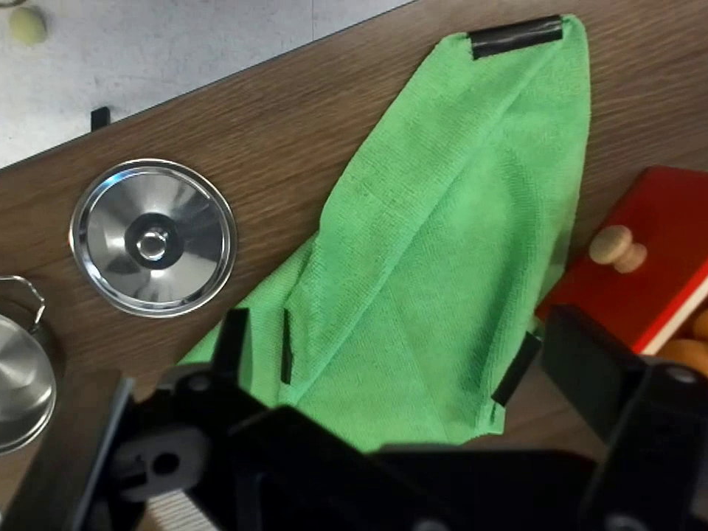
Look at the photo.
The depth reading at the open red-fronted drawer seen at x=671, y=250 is 25.9 centimetres.
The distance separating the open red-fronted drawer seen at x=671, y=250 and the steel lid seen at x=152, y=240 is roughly 27.5 centimetres.
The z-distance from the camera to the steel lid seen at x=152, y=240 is 32.3 centimetres.
